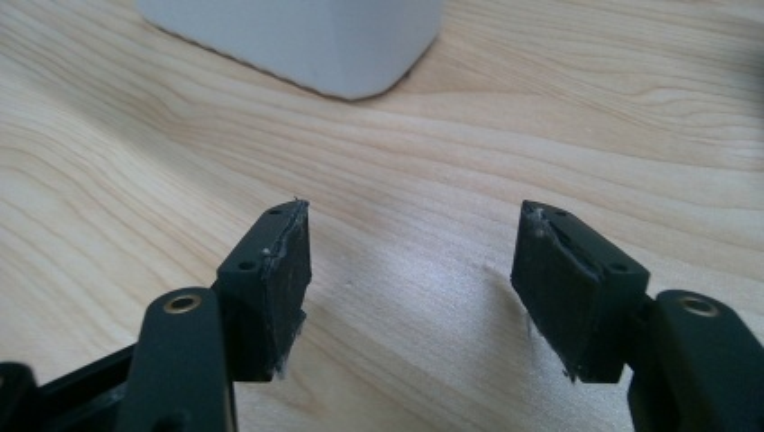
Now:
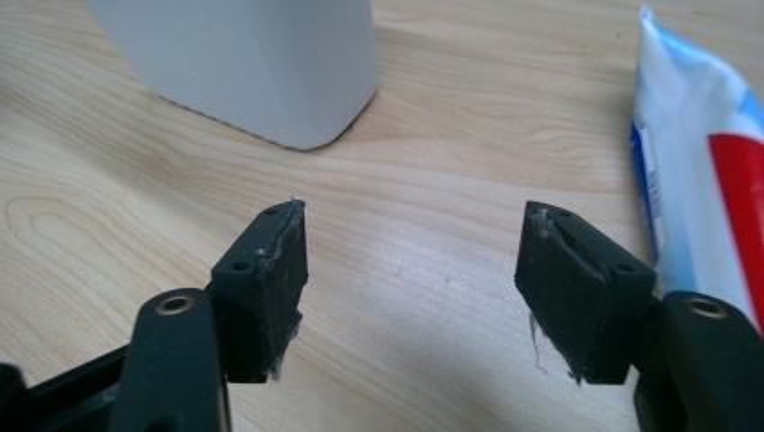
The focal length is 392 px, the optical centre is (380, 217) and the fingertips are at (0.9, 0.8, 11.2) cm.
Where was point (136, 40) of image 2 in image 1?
out of view
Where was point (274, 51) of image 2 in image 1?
out of view
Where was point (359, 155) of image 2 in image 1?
[421, 110]
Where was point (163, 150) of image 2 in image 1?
[161, 93]
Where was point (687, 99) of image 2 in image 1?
out of view
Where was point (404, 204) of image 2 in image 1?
[485, 174]
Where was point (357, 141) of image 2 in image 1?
[418, 92]
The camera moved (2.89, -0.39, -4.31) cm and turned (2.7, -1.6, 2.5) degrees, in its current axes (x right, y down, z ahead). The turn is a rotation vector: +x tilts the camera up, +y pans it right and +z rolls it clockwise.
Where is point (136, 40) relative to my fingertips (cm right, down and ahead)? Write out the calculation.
Match in image 1: out of view, so can't triangulate
Depth by eye ~ 19.0 cm
Right of the camera ~ -12.0 cm
Down from the camera ~ -8.7 cm
From the fingertips = (right, down, depth) - fingertips = (-12.0, -8.7, 19.0) - (0.9, 0.8, 11.2) = (-12.9, -9.5, 7.8) cm
Would the fingertips close on that exact spot? no
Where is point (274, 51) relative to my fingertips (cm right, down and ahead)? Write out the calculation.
Match in image 1: out of view, so can't triangulate
Depth by eye ~ 14.8 cm
Right of the camera = (x - centre x) * depth / focal length = (274 - 380) * 14.8 / 392 = -4.0 cm
Down from the camera = (y - centre y) * depth / focal length = (51 - 217) * 14.8 / 392 = -6.3 cm
From the fingertips = (right, down, depth) - fingertips = (-4.0, -6.3, 14.8) - (0.9, 0.8, 11.2) = (-4.9, -7.1, 3.6) cm
Would the fingertips close on that exact spot? no
